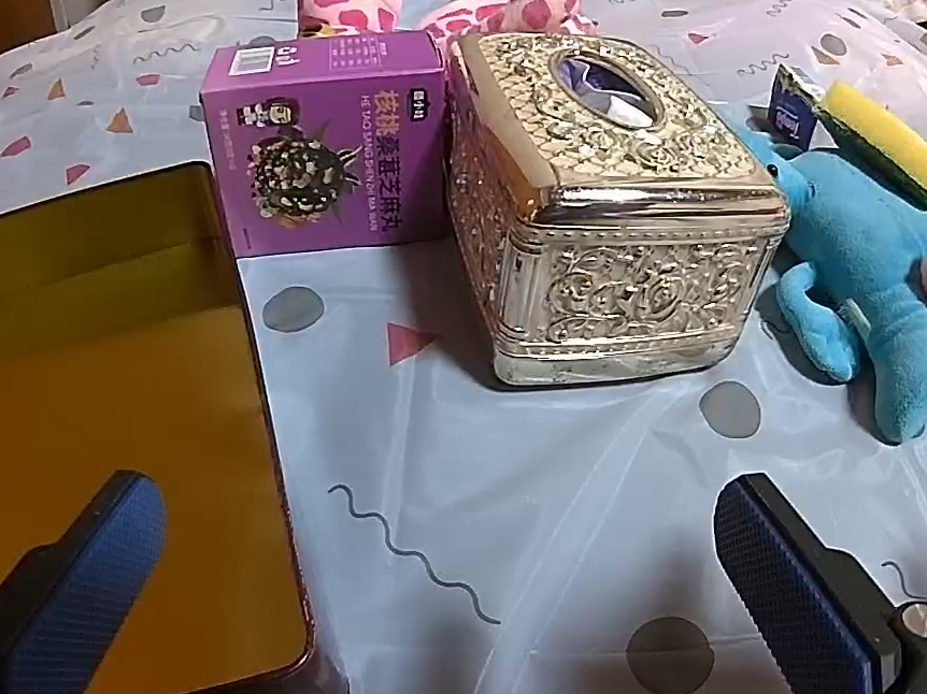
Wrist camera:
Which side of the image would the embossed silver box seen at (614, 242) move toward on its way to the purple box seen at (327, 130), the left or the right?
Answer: Left.
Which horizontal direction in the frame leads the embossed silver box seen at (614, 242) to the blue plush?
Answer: Right.
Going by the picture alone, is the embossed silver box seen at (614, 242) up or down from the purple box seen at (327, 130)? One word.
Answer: Down.
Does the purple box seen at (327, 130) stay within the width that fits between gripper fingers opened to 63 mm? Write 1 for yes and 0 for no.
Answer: 0
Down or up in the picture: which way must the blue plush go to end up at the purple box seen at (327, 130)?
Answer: Up.
